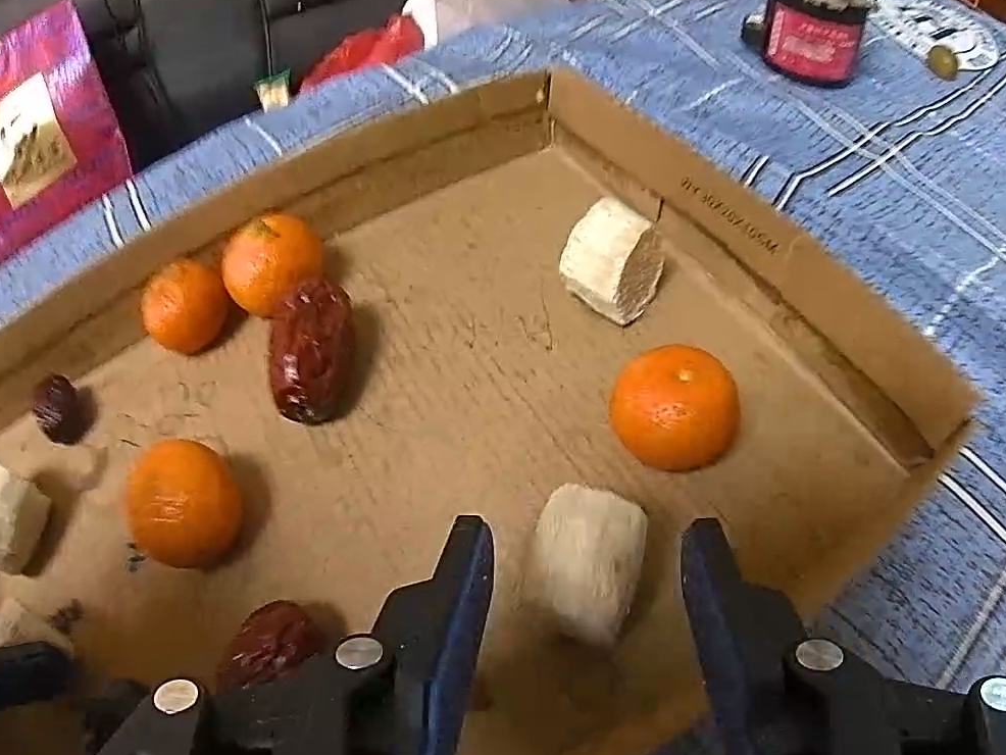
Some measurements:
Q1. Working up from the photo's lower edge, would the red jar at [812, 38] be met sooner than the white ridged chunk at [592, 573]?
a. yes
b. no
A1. b

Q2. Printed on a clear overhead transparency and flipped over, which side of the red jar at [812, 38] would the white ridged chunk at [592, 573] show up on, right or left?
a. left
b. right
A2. b

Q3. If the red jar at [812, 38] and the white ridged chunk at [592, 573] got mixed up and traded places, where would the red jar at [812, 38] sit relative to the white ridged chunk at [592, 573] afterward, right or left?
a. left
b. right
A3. a

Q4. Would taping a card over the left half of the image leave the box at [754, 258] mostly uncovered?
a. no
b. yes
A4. b

